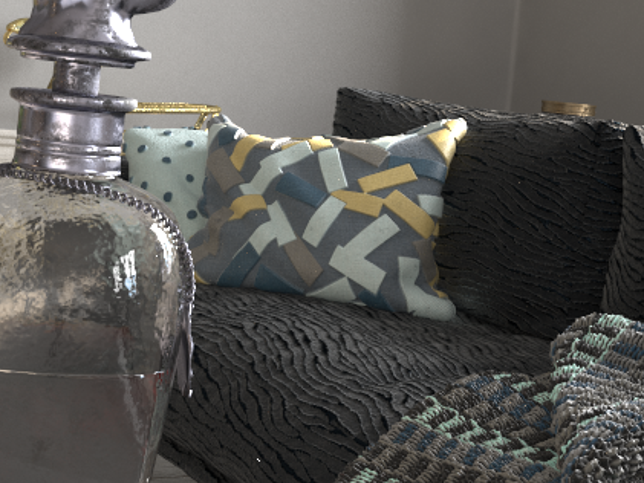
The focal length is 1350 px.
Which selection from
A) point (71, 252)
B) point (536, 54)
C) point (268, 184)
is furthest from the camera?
point (536, 54)

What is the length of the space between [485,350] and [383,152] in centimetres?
48

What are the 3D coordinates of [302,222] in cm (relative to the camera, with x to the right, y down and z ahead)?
(-4, -4, 244)

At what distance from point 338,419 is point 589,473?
0.51m

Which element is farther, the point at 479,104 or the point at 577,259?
the point at 479,104

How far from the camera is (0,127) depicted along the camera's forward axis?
3.33m

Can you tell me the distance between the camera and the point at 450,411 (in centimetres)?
170

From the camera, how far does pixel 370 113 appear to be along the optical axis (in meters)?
2.83

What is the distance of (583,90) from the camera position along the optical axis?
3.86 metres

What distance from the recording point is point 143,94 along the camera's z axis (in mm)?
3510

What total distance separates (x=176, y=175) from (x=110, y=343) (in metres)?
2.02

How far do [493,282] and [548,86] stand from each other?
1714mm

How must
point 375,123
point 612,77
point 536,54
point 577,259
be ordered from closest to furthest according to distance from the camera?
point 577,259, point 375,123, point 612,77, point 536,54

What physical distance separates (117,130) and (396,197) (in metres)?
1.71

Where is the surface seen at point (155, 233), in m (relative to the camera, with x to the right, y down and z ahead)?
(-0.09, 0.00, 0.72)

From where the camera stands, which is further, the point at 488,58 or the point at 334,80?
the point at 488,58

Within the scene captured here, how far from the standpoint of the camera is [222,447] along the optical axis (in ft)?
6.48

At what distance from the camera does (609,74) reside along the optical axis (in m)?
3.77

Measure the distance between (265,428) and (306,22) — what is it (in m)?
2.01

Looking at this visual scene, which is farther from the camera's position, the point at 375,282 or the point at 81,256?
the point at 375,282

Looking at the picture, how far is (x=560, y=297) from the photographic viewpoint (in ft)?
7.63

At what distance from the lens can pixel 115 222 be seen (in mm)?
706

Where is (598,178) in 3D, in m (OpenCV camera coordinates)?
(0.46, -0.11, 2.30)
